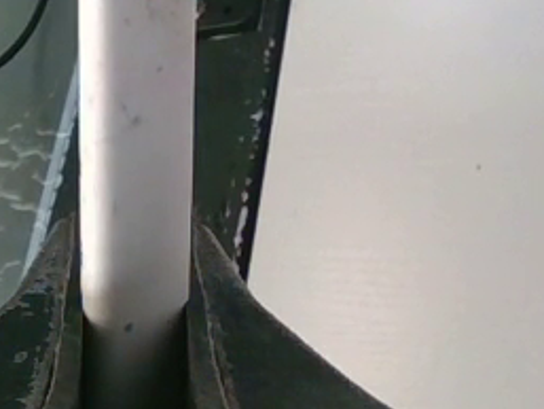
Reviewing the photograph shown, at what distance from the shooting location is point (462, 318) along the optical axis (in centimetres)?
38.3

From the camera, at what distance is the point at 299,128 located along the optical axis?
45.2 centimetres

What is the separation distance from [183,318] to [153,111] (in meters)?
0.02

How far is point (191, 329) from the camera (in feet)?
0.34

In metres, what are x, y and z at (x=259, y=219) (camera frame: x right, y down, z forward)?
(-0.008, 0.007, 0.440)

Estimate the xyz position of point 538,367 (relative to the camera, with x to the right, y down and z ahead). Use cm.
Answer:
(9.8, 6.1, 36.4)

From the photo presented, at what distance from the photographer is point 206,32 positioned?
19.46 inches

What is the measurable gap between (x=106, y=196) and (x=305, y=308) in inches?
12.67

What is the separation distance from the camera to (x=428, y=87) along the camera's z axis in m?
0.43

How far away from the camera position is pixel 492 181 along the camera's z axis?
1.315ft

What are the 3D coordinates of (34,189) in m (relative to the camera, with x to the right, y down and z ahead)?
(-0.135, -0.008, 0.504)

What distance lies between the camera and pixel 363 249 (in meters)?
0.41

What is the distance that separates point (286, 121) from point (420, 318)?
0.12 metres

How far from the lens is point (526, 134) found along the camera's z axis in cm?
40.3

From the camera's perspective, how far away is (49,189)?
499mm

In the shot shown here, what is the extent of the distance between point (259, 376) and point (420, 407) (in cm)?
29.9
